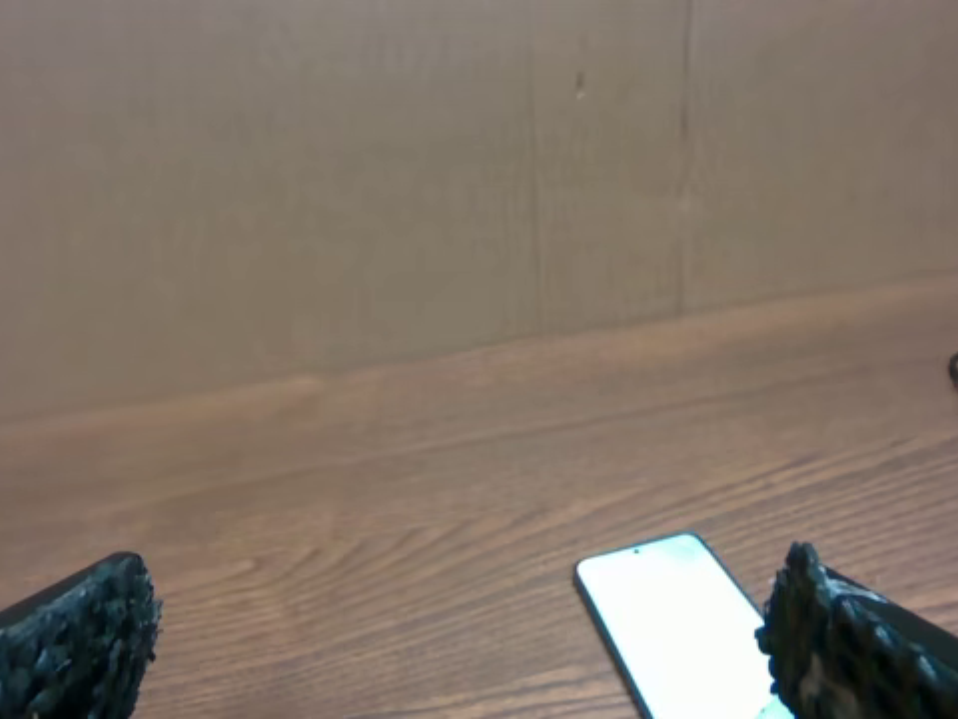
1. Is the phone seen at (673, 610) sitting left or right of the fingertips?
right
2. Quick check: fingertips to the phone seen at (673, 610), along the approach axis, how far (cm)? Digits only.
16
